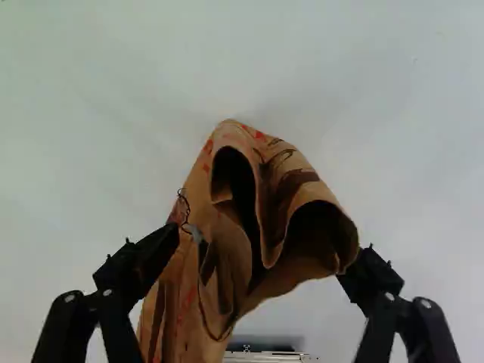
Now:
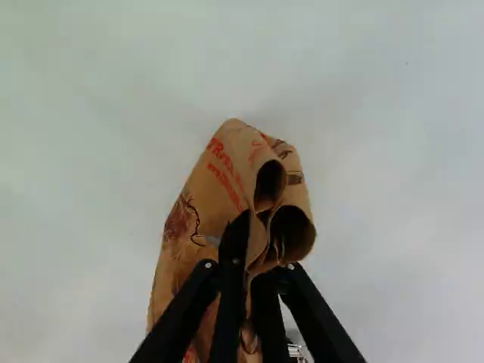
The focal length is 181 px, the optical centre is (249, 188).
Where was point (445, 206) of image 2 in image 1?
[454, 210]
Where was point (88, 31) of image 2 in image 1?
[78, 25]
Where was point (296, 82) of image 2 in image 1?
[299, 78]
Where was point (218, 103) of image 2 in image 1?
[216, 101]
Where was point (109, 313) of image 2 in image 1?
hidden
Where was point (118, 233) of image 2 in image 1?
[112, 237]
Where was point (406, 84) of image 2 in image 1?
[415, 81]
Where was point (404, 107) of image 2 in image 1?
[412, 105]
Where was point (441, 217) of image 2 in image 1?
[449, 221]
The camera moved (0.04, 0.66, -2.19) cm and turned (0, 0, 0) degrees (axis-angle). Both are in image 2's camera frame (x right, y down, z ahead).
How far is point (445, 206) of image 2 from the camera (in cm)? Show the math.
Same point in image 1: (454, 210)
Lens distortion: too large to triangulate
Depth by eye ≈ 46.7 cm
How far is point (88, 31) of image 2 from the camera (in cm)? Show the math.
Same point in image 1: (78, 25)
Lens distortion: too large to triangulate
Depth by eye ≈ 34.8 cm
